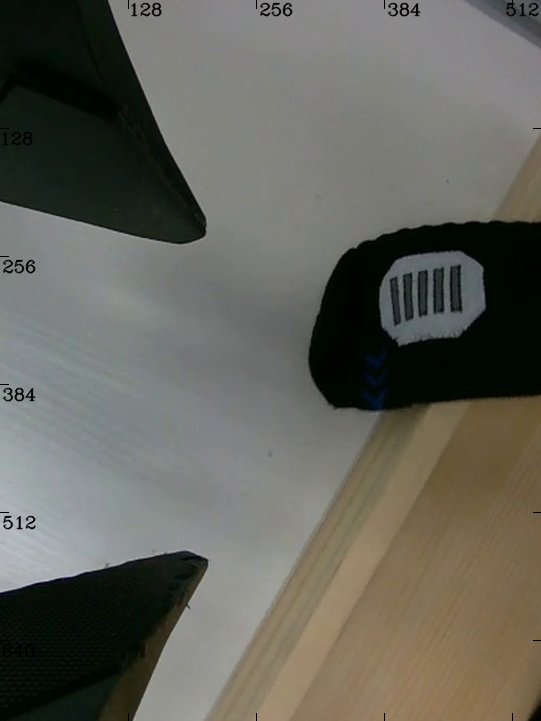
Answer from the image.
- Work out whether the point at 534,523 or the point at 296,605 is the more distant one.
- The point at 534,523
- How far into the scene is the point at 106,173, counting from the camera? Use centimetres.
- Approximately 10.8 cm
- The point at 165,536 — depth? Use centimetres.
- Approximately 27.1 cm
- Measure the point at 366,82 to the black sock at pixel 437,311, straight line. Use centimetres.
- Approximately 14.1 cm
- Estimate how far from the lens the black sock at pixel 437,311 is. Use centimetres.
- Approximately 23.3 cm
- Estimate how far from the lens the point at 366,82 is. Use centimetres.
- Approximately 29.2 cm
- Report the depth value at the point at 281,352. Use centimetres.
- Approximately 28.2 cm
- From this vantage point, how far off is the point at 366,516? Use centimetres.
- Approximately 23.7 cm
